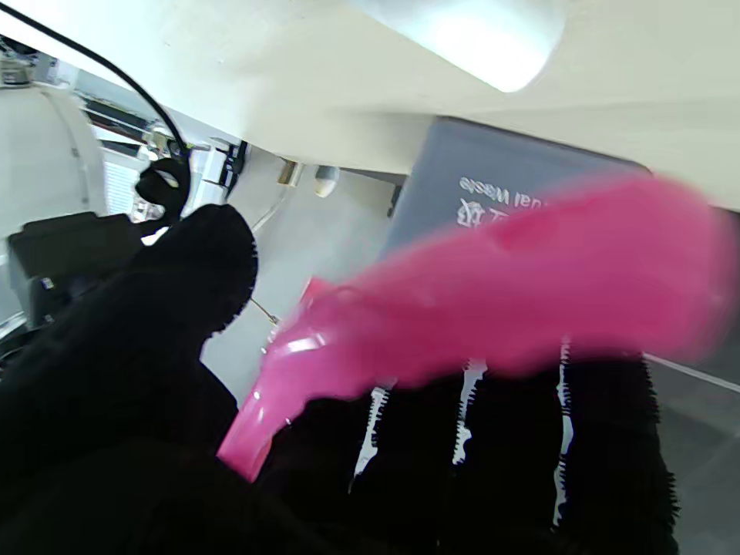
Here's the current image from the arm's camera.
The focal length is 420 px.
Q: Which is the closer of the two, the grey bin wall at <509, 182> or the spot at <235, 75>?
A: grey bin wall at <509, 182>
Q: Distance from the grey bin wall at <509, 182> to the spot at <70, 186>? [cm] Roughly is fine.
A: 30
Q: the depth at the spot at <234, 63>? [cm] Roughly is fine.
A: 43
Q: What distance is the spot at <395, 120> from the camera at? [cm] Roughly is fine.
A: 44
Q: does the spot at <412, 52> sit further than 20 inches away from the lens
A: no
